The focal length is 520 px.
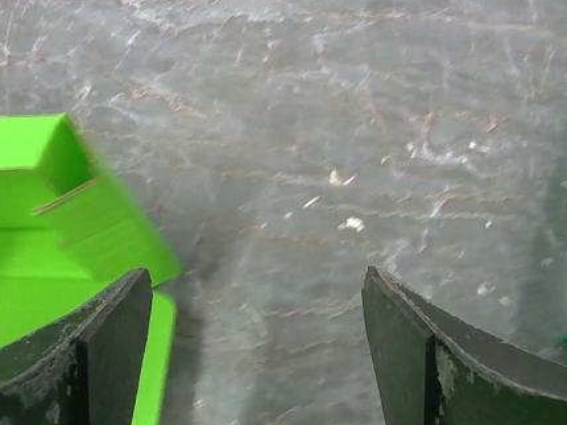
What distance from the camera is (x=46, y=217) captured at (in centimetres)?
16.2

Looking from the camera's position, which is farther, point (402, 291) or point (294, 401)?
point (294, 401)

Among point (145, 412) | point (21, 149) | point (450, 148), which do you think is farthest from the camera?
point (450, 148)

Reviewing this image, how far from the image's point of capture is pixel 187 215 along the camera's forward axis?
249 millimetres

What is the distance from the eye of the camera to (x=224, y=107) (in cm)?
27.3

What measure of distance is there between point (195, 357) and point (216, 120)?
120 mm

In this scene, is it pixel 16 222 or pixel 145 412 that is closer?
pixel 145 412

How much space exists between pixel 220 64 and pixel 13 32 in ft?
0.411

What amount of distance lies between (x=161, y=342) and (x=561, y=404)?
0.560 feet

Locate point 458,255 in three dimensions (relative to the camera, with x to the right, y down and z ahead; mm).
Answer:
(81, 20, 241)

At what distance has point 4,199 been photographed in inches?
7.20

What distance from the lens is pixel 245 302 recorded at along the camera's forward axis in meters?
0.233

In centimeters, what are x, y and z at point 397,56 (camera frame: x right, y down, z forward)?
(6.2, -8.5, 28.5)

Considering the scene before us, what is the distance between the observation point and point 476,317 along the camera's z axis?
0.231 m

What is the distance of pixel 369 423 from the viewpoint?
214 mm

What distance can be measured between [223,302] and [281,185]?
64 mm

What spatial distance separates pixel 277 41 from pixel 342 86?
46mm

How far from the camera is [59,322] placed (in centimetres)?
10.2

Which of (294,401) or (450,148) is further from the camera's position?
(450,148)

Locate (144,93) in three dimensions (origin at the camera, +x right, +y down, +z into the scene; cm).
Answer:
(-7.5, -6.4, 27.6)

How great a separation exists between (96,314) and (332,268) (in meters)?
0.146

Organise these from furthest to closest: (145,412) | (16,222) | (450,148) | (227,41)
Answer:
(227,41)
(450,148)
(16,222)
(145,412)

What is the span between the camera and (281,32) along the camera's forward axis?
0.292m
